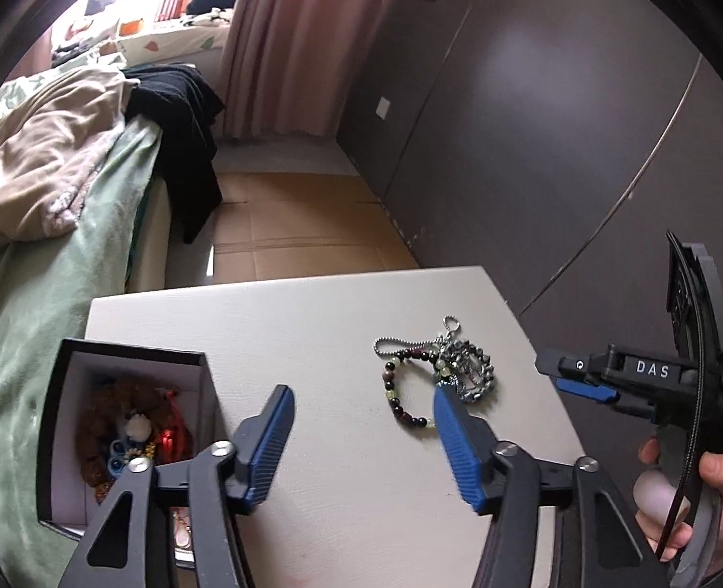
Question: How far is the jewelry box at (119, 412) away from the spot at (222, 361)?
Options: 5.3 cm | 25.5 cm | 9.0 cm | 15.1 cm
Answer: 9.0 cm

Question: Give me the depth of the jewelry box at (119, 412).
Options: 3.6 cm | 6.8 cm | 24.2 cm | 12.9 cm
Answer: 12.9 cm

Question: Camera-to-spot at (325, 219) range?
Options: 223.2 cm | 107.6 cm
Answer: 107.6 cm

Question: Let me know the depth of the spot at (347, 487).
Options: 16.9 cm | 27.5 cm
Answer: 16.9 cm

Question: Estimate how far from the lens the spot at (434, 375) is.
Options: 24.3 cm | 15.2 cm
Answer: 24.3 cm

Question: So how far away from us is the spot at (316, 349) in this picture?
Options: 8.2 cm | 13.8 cm | 4.9 cm | 23.2 cm
Answer: 23.2 cm

